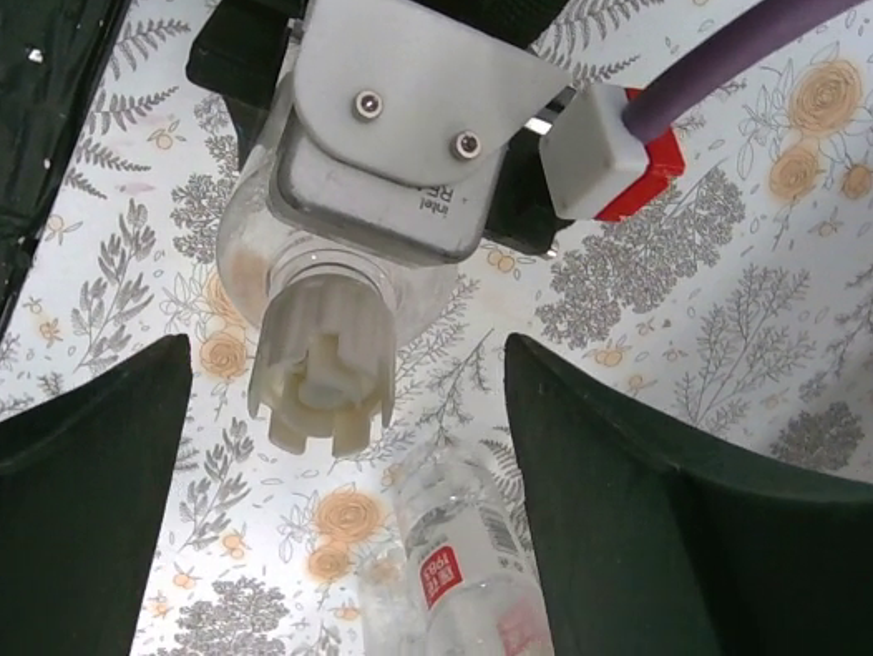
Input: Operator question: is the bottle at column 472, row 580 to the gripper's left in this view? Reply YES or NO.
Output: NO
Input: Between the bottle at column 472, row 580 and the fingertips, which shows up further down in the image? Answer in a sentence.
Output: The bottle at column 472, row 580 is further down in the image.
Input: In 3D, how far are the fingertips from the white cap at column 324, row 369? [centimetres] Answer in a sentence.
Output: The separation between the fingertips and the white cap at column 324, row 369 measures 1.7 centimetres.
